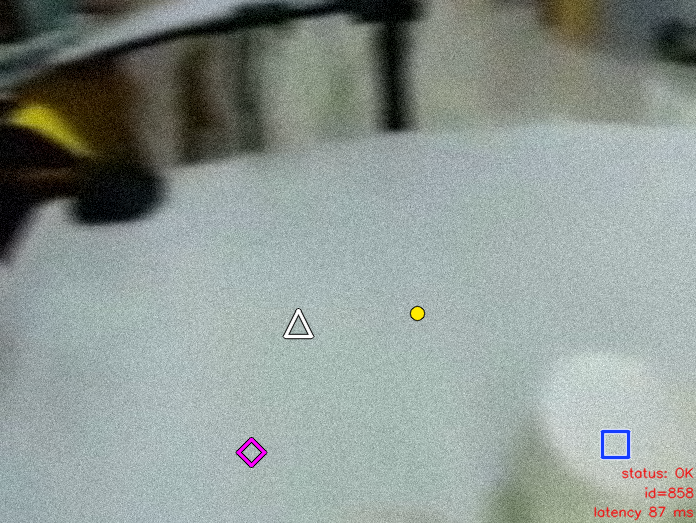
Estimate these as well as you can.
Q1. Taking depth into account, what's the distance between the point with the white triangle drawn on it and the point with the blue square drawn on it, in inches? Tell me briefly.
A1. Roughly 8.0 inches in a straight line.

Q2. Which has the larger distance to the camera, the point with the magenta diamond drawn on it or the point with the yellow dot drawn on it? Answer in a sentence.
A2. It would be the point with the yellow dot drawn on it.

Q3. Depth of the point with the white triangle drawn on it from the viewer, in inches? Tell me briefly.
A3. Approximately 11.8 inches.

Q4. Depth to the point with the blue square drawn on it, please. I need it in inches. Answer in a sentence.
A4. It's roughly 5.0 inches from the lens.

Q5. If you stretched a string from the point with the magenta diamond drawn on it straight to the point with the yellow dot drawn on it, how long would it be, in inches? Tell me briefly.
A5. 4.9 inches or so.

